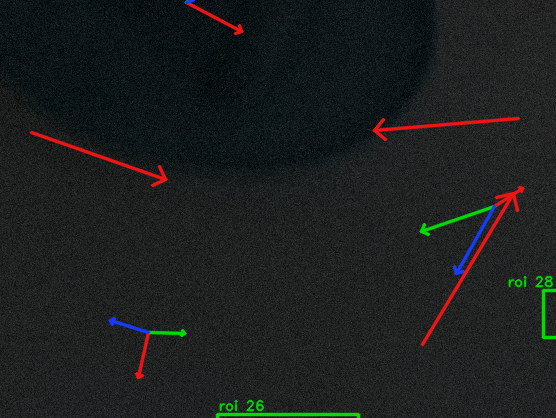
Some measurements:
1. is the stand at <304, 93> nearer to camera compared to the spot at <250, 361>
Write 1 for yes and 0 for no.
0
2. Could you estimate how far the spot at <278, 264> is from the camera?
About 37.7 cm
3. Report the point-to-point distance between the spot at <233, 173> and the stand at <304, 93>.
About 5.2 cm
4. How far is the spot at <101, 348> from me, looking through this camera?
About 33.9 cm
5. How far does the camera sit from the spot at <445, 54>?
About 45.7 cm
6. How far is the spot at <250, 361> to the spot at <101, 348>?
About 4.8 cm
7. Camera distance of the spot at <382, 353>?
About 37.2 cm
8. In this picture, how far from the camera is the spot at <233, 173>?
About 38.5 cm
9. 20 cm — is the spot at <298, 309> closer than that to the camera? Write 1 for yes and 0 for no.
0
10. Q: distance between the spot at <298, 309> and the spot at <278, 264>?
About 1.7 cm
